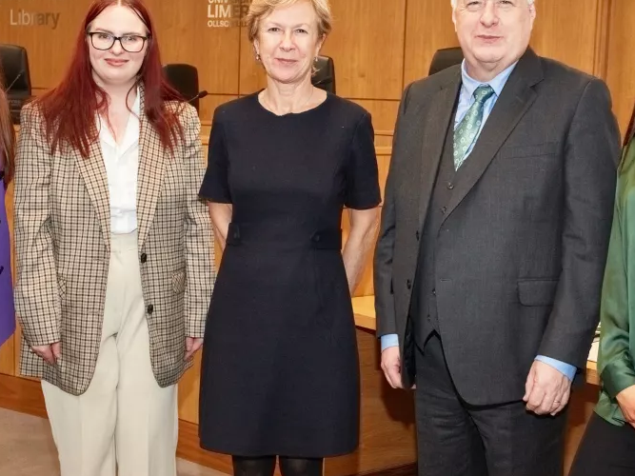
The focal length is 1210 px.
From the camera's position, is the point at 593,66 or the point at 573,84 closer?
the point at 573,84

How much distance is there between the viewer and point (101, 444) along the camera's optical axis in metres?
3.18

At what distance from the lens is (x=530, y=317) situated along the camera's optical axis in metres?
2.57

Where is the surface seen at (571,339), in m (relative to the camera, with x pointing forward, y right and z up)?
(2.50, 0.53, -0.21)

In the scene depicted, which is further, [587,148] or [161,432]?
[161,432]

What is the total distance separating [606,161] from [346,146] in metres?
0.65

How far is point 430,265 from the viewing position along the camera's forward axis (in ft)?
8.73

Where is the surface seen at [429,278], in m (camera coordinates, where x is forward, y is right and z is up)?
(2.67, 0.25, -0.09)

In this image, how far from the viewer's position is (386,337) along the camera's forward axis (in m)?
2.80

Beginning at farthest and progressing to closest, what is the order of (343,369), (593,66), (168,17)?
(168,17)
(593,66)
(343,369)

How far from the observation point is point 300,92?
114 inches

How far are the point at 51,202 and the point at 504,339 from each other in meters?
1.21

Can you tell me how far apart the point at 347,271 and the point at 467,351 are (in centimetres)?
56

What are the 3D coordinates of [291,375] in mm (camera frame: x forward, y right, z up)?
(2911, -62, -332)

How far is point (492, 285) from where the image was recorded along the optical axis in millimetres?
2562

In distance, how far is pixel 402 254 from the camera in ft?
8.92

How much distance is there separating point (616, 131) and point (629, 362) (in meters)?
0.49

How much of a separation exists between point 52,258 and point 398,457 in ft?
6.21

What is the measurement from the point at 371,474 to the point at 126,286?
1.63 meters

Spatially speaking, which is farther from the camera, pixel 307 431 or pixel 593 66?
pixel 593 66

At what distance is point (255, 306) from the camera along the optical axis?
2.90 metres

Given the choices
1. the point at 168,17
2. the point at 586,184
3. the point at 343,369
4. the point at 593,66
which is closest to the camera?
the point at 586,184

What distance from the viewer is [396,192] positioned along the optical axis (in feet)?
9.14
